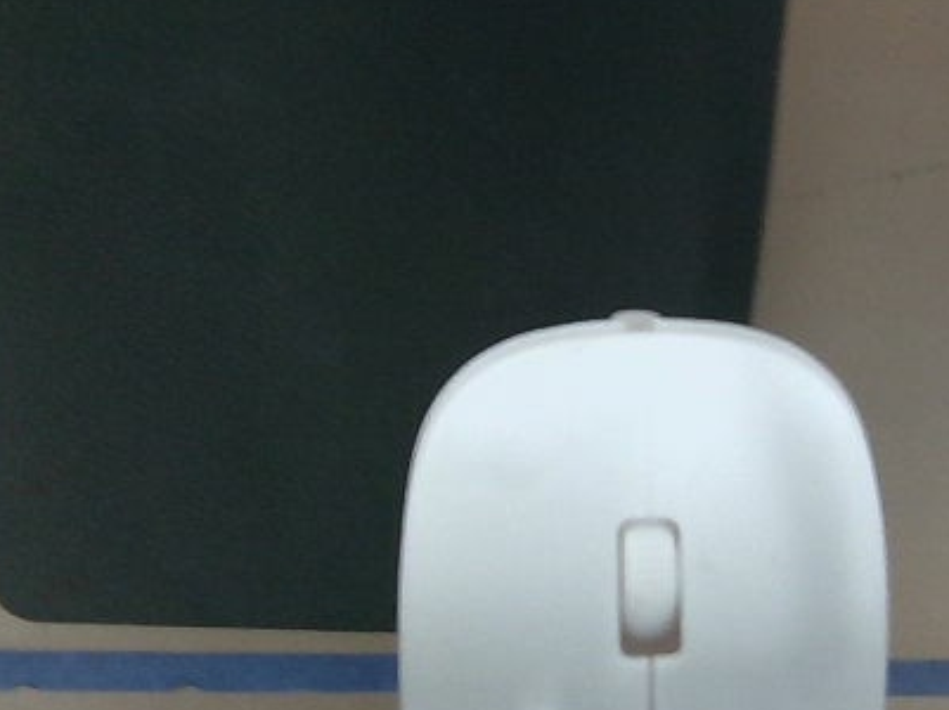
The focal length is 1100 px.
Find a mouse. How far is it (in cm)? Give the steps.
Pixel: (642, 571)
Edges: (401, 641), (886, 641)
Size in the image = 886 - 401 = 485 px
Physical size ≈ 6.9 cm
Depth = focal length · physical size / size in the image = 1100 · 6.9 / 485 = 15.6 cm
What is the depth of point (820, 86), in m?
0.231
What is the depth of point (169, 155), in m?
0.221
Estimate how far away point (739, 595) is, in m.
0.157
